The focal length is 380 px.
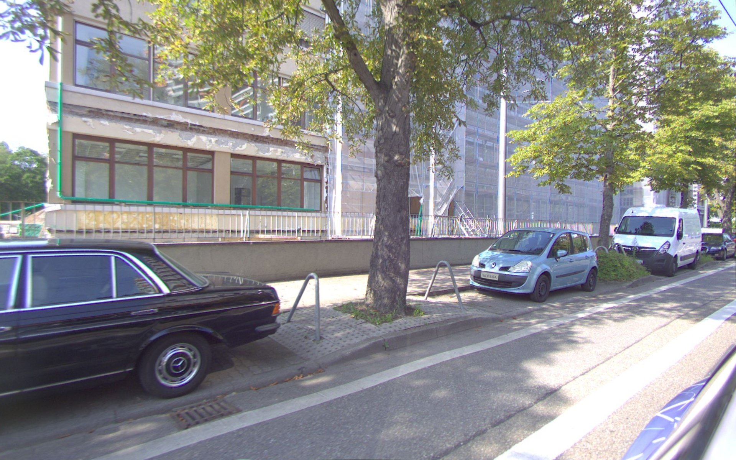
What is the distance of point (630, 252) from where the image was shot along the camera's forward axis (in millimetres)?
13268

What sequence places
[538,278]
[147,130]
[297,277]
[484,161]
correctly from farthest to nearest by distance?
[484,161]
[147,130]
[297,277]
[538,278]

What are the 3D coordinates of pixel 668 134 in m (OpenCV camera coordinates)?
(14.10, -4.06, 17.58)

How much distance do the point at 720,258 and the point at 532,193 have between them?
42.8ft

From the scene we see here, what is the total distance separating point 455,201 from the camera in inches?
991

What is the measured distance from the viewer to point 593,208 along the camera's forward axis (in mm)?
38830

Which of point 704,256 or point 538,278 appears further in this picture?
point 704,256

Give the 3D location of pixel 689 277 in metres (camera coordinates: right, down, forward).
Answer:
(10.68, 1.63, 12.45)

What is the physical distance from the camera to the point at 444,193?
23355 mm

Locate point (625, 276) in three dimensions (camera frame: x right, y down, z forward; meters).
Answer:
(7.81, 1.45, 11.34)

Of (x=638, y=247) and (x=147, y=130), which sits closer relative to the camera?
(x=638, y=247)

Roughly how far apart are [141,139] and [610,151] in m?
17.4

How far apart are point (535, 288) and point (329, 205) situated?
13765 millimetres

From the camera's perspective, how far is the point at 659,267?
1326 cm

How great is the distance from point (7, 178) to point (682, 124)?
82.6 meters

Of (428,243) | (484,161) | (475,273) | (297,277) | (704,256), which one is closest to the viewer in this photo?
(475,273)

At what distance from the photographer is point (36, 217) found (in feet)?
22.2

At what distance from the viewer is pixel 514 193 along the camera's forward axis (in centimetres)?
2995

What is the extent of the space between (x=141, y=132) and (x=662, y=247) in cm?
1991

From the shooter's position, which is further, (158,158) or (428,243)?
(158,158)

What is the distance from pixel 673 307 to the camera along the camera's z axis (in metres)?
7.41

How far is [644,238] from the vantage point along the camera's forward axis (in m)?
13.6

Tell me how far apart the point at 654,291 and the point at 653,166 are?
35.0 feet
